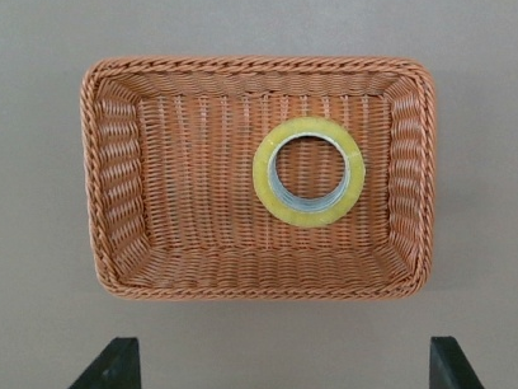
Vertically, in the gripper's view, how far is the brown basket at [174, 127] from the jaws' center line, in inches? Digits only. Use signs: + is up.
2.6
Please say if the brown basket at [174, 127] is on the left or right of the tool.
left
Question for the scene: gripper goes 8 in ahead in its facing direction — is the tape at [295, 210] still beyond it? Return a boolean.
True
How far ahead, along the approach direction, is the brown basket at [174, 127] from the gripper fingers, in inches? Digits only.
14.8
